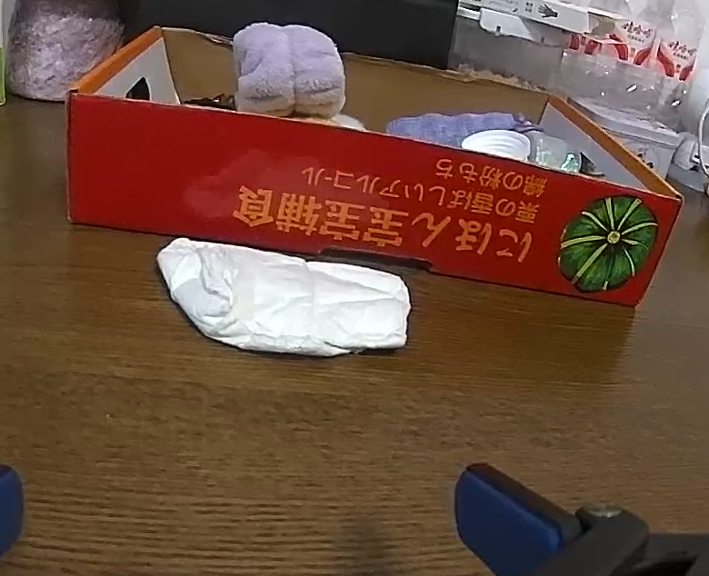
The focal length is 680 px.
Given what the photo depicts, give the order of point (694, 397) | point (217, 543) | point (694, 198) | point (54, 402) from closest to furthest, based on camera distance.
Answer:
1. point (217, 543)
2. point (54, 402)
3. point (694, 397)
4. point (694, 198)

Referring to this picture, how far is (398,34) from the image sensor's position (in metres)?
0.525

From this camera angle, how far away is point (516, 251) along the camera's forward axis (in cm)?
35.0

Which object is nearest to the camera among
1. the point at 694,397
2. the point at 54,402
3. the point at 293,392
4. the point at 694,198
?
the point at 54,402

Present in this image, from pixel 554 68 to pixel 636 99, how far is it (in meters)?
0.142

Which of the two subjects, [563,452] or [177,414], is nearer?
[177,414]

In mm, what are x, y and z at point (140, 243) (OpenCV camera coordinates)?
(-106, -23, 325)

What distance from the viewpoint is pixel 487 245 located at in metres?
0.348

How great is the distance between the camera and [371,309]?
0.292 metres

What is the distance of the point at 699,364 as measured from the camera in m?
0.335

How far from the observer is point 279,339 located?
26.3cm

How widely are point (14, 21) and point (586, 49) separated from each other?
529 mm

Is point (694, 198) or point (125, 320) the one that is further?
point (694, 198)

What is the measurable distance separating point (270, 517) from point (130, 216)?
0.190m

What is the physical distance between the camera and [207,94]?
513 mm

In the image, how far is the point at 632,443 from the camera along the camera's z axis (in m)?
0.264

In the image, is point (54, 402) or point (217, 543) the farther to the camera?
point (54, 402)

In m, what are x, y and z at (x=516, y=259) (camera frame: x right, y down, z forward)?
(0.086, -0.015, 0.353)

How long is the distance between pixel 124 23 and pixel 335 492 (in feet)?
1.530

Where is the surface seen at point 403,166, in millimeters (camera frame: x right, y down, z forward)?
(24, -58, 322)

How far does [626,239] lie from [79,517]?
0.302 meters

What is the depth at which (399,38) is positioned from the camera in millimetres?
526

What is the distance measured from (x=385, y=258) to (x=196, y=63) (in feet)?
0.851
